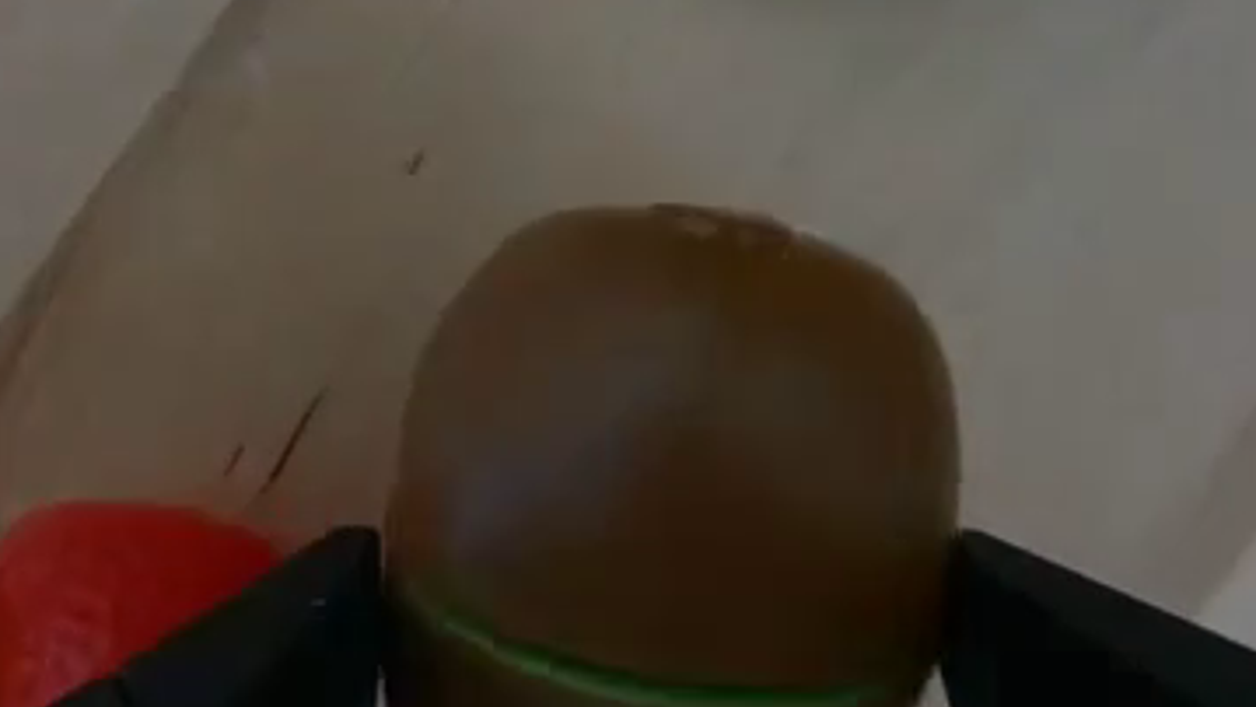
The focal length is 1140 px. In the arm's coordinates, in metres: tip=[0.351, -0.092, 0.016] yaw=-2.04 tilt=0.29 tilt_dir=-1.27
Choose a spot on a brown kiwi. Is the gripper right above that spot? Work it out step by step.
Brown kiwi: at (676, 596)
Going straight down, the gripper lands at: (661, 593)
Offset right in the picture ≈ -0.006 m
Offset up in the picture ≈ 0.007 m
Picture right, in the arm's axes = (cos(yaw), sin(yaw)) = (cos(-2.04), sin(-2.04)) = (-0.452, -0.892)
Picture up, in the arm's axes = (-sin(yaw), cos(yaw)) = (0.892, -0.452)
Move = offset right × picture right + offset up × picture up = -0.006 × (-0.452, -0.892) + 0.007 × (0.892, -0.452) = (0.009, 0.002) m
Target = tip + move = (0.351, -0.092) + (0.009, 0.002) = (0.360, -0.090) m
Length of the move = √(0.009² + 0.002²) = 0.009 m
Lined up (within 0.02 m)? 0.009 < 0.02, so yes
